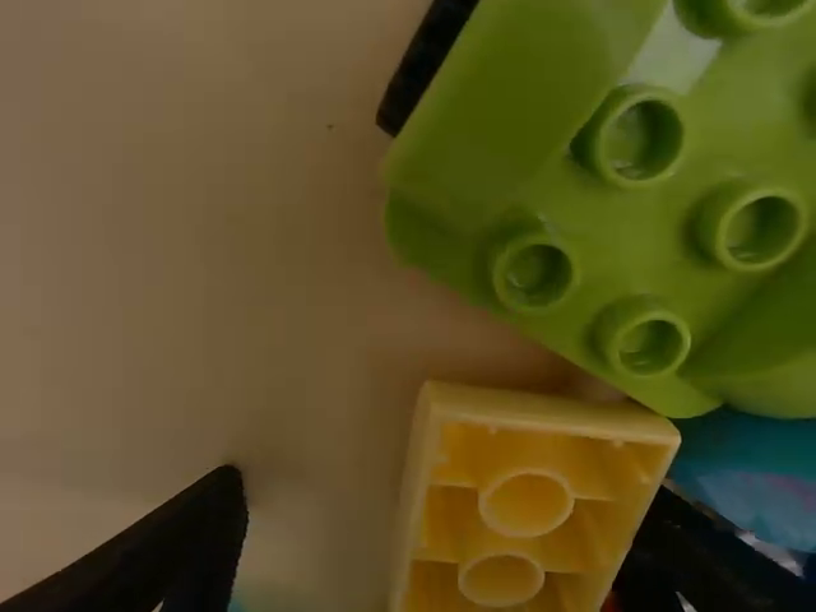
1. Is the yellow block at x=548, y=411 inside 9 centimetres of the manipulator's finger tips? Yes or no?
yes
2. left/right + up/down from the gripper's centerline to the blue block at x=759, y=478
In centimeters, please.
4.5 centimetres right, 2.4 centimetres up
